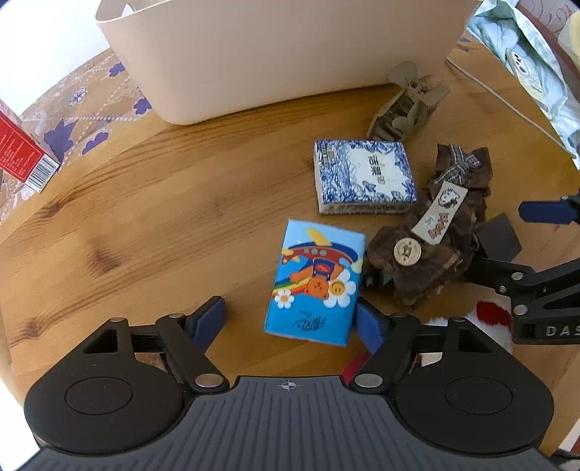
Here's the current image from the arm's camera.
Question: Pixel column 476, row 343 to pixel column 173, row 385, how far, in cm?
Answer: About 9.5 cm apart.

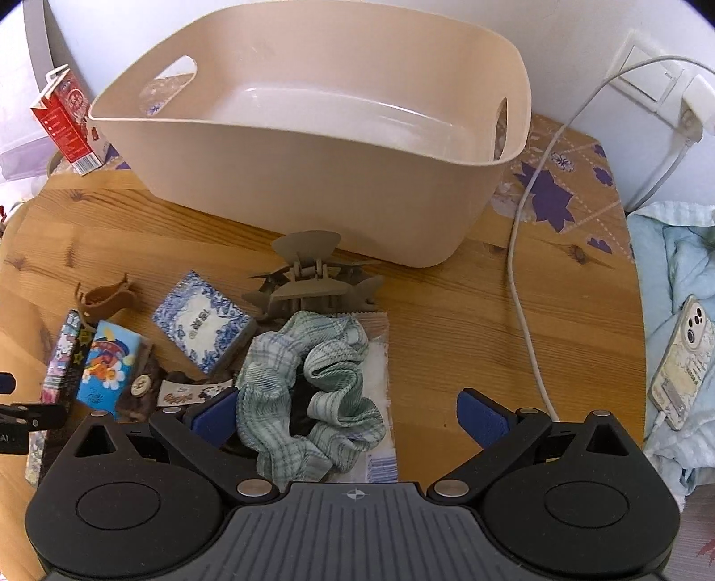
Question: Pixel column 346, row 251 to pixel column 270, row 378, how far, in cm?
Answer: About 12.5 cm apart.

